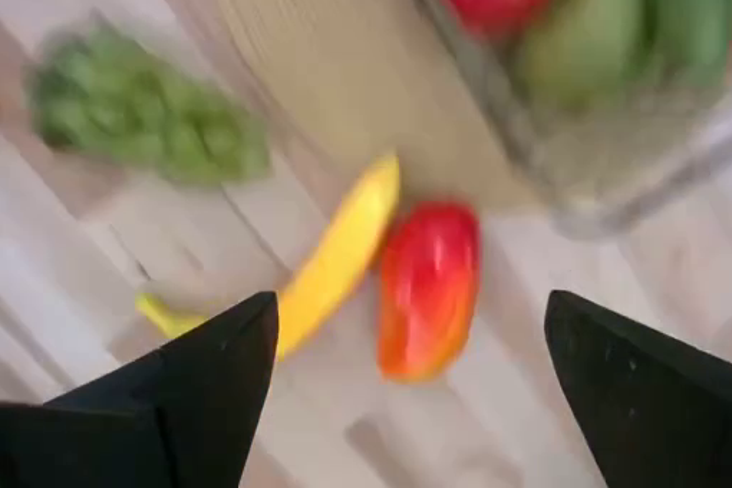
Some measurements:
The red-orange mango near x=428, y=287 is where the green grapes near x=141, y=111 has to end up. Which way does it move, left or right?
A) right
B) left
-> A
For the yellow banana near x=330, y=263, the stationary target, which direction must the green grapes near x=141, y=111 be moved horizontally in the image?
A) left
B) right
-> B
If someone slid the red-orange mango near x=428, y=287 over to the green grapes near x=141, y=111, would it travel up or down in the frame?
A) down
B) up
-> B
